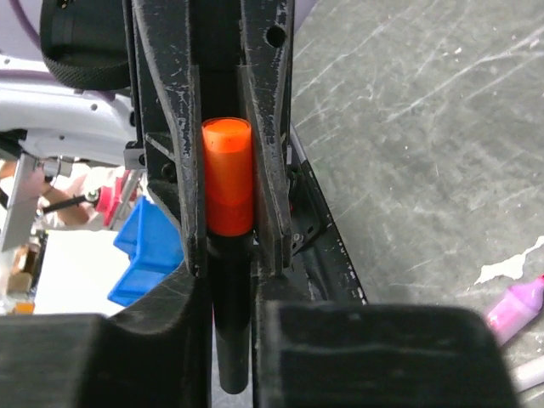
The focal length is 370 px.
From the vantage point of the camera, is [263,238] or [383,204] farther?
[383,204]

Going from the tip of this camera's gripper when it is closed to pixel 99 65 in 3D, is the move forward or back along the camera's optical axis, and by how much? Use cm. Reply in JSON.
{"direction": "forward", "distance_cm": 6.2}

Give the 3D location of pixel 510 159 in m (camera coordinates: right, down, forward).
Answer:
(0.189, -0.036, 0.302)

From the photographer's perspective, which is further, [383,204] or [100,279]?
[100,279]

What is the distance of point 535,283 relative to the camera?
0.257 meters

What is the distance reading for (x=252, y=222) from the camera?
0.115 m

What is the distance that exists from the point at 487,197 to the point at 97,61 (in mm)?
305

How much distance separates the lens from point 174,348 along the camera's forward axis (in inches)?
2.56

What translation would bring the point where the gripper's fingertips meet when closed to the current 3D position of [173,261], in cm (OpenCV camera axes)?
(-18.7, 9.9, 59.4)

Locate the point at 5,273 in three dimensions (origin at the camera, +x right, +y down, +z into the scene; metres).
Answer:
(-2.048, 0.532, 2.703)

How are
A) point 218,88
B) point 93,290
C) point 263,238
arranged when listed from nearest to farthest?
point 263,238 → point 218,88 → point 93,290

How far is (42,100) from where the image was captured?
0.984 ft

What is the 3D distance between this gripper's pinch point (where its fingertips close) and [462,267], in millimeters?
237

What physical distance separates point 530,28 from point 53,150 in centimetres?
46.3

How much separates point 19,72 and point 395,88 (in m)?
0.374

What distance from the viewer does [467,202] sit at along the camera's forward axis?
32.0cm

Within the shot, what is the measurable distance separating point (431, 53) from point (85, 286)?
8.746 feet

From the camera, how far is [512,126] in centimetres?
30.6

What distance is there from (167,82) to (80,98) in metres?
0.229

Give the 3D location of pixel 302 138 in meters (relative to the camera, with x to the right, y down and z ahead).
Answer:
(0.043, -0.095, 0.544)

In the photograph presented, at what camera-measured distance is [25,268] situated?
262.7 cm

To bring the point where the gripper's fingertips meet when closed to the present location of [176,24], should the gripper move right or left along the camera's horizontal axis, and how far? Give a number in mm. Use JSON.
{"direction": "left", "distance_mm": 20}

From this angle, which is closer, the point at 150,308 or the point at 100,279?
the point at 150,308

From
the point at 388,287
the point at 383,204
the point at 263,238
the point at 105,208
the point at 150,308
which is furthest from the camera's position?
the point at 105,208

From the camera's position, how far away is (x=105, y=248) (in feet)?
8.343

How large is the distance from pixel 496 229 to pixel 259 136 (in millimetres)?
260

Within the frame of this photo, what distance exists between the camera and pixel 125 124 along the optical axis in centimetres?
30.1
